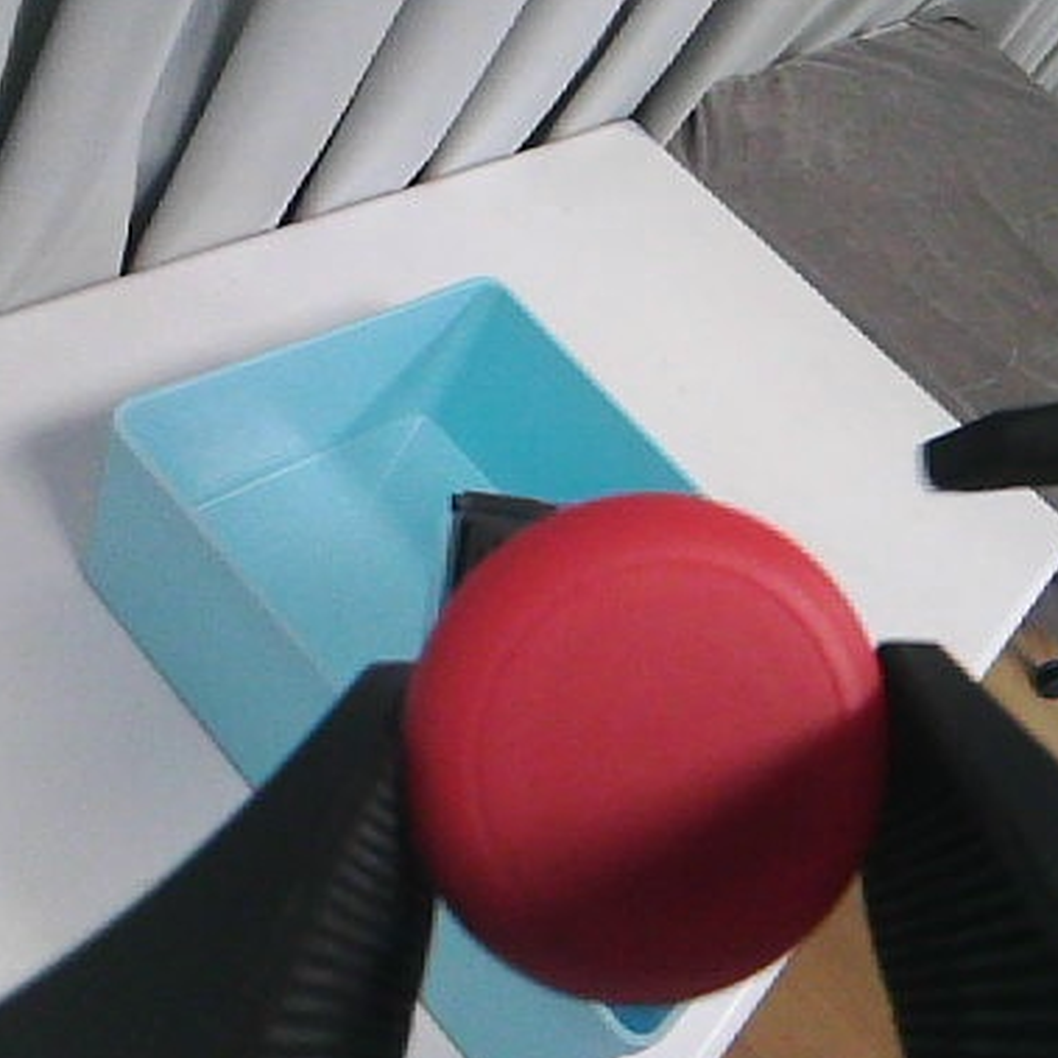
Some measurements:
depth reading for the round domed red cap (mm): 102
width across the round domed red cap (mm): 37
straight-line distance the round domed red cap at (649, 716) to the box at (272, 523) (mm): 593
